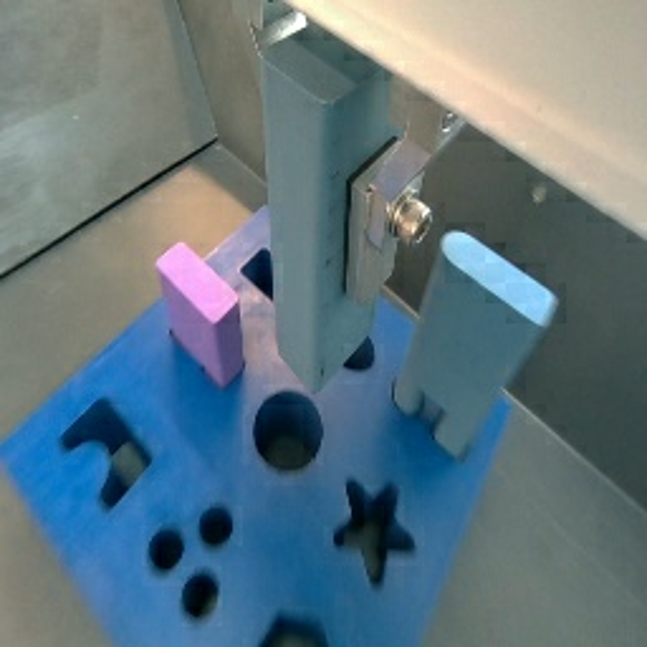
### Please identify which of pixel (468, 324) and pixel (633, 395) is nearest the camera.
Pixel (468, 324)

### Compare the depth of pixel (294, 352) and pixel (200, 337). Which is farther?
Pixel (200, 337)

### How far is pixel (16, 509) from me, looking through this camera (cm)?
About 25.6 cm

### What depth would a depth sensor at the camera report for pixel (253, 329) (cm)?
About 27.8 cm

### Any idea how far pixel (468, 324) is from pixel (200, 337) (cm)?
About 15.0 cm

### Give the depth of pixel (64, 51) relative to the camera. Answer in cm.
About 37.1 cm

